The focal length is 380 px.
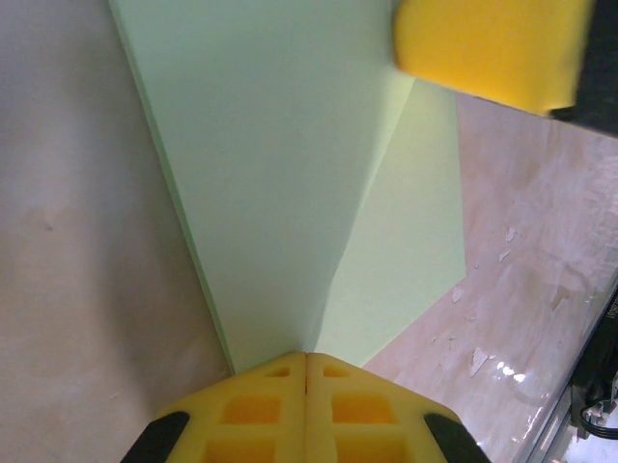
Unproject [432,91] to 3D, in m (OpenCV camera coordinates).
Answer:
(0.038, -0.042, 0.111)

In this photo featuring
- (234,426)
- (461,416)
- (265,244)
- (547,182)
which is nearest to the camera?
(234,426)

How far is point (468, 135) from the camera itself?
5.15 inches

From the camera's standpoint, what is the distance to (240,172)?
7.5cm

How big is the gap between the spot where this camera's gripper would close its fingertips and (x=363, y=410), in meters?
0.023

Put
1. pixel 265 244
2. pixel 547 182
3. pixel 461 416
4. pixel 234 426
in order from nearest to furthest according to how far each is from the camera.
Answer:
pixel 234 426, pixel 265 244, pixel 461 416, pixel 547 182

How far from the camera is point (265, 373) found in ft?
0.262

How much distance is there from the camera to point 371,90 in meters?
0.094

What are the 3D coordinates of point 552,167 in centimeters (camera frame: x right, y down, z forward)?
(12.5, -3.4, 18.8)

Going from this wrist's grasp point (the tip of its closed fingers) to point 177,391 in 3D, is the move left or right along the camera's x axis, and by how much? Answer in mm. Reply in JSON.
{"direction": "left", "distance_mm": 26}

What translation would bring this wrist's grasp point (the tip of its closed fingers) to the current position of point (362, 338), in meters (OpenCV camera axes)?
(0.016, -0.005, 0.015)

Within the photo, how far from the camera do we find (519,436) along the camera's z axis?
0.217 metres

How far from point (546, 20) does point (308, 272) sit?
0.217ft

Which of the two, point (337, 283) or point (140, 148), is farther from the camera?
point (337, 283)

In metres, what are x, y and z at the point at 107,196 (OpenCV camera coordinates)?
(-0.032, -0.006, 0.061)

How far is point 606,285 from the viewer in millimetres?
303

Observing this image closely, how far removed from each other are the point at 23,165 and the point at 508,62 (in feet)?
0.270

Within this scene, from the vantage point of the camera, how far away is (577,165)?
0.212 m

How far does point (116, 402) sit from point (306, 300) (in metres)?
0.045

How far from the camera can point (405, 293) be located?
119mm

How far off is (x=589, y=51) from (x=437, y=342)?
10.4 cm

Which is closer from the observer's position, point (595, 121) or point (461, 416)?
point (595, 121)

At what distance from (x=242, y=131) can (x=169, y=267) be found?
0.096 ft

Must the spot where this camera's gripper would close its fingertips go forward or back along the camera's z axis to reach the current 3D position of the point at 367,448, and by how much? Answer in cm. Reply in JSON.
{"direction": "back", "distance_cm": 3.4}

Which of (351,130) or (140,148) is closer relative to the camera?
(140,148)

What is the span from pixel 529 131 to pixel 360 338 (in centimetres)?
12.3

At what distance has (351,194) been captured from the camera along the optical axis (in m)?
0.096
